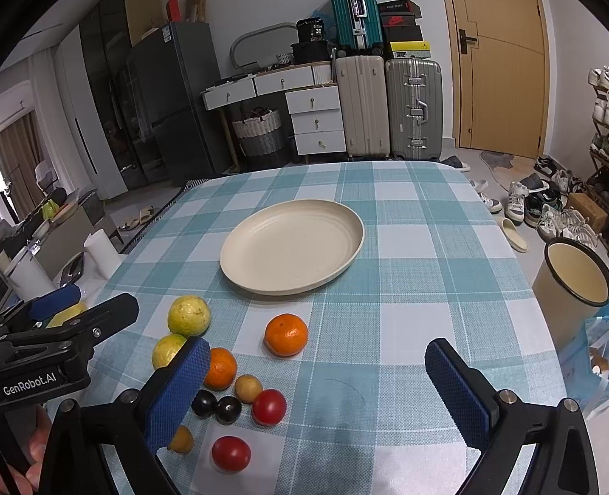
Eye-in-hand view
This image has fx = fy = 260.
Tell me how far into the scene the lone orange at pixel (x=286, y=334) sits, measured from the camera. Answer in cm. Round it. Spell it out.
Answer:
Twenty-two centimetres.
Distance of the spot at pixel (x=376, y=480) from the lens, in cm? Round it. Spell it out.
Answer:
Thirteen centimetres.
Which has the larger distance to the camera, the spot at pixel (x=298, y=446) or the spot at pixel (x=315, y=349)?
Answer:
The spot at pixel (x=315, y=349).
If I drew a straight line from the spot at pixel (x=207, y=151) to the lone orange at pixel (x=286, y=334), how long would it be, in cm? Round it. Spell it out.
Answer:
One hundred ninety-five centimetres.
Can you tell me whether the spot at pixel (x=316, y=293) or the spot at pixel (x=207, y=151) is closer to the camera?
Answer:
The spot at pixel (x=316, y=293).
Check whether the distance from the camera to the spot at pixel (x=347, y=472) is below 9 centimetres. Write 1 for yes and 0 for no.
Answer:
0
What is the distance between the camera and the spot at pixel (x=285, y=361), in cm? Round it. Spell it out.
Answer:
Twenty-three centimetres.
